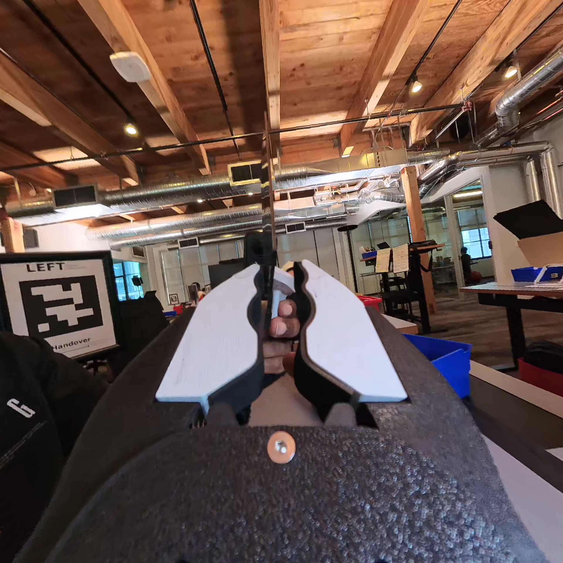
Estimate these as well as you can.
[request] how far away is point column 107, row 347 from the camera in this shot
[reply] 70.4 centimetres
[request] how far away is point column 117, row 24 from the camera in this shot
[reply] 182.9 centimetres
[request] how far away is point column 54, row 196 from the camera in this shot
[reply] 355.5 centimetres
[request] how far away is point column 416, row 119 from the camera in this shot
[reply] 392.7 centimetres
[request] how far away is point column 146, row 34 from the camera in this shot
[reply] 217.7 centimetres
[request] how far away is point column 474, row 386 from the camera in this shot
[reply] 50.7 centimetres
